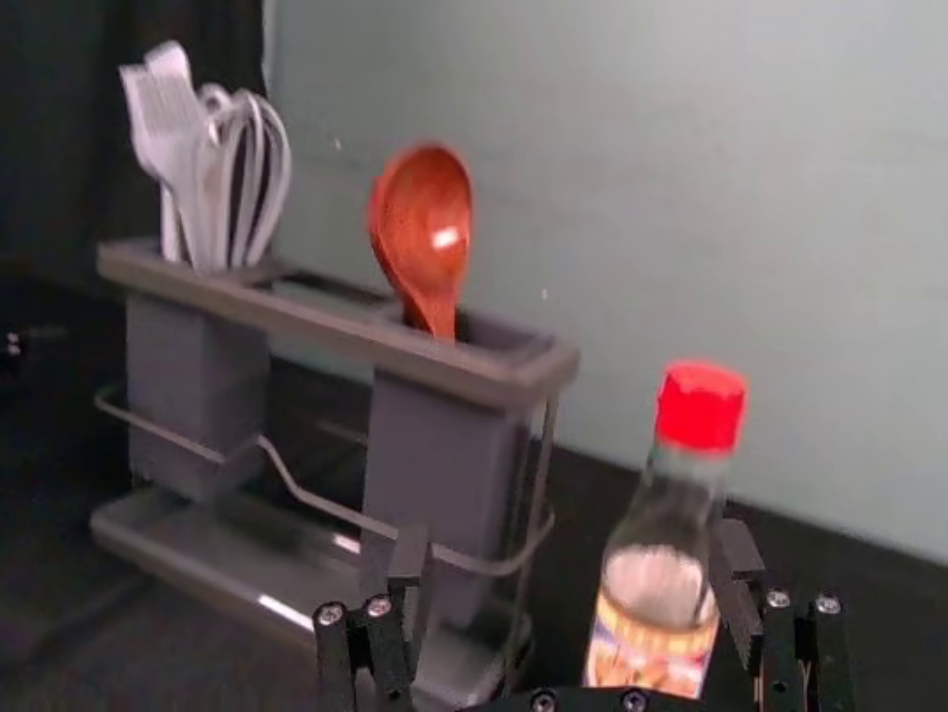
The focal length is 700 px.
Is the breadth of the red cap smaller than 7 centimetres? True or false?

True.

